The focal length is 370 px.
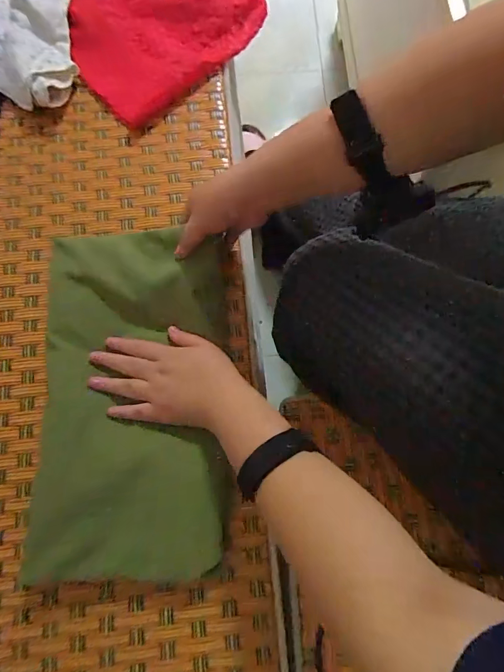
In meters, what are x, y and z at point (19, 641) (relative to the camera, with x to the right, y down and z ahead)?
(-0.236, 0.311, 0.378)

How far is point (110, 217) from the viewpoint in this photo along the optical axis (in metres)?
0.474

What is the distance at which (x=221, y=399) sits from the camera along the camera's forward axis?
14.55 inches

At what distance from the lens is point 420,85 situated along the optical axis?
290mm

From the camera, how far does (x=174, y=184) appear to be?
0.486 metres

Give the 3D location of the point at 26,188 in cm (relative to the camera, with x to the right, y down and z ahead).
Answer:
(-29.5, -19.3, 48.7)

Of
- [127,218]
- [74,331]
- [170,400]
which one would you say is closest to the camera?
[170,400]

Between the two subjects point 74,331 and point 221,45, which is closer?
point 74,331

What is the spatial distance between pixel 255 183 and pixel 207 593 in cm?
41.0

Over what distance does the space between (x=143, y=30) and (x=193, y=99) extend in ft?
0.414

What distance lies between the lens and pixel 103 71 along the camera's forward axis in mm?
512

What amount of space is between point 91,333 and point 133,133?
0.924ft

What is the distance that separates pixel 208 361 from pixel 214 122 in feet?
1.104

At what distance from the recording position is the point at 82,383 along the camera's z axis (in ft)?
1.334

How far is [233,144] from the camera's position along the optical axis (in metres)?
0.502

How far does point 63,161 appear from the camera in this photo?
0.493m

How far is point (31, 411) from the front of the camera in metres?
0.425

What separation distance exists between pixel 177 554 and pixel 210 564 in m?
0.035

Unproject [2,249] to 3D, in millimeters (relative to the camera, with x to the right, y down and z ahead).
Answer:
(-313, -109, 467)

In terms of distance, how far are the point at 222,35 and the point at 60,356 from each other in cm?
49.0

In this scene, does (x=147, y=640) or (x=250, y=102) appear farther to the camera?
(x=250, y=102)

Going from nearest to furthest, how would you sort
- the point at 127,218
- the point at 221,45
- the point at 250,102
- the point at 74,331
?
the point at 74,331, the point at 127,218, the point at 221,45, the point at 250,102
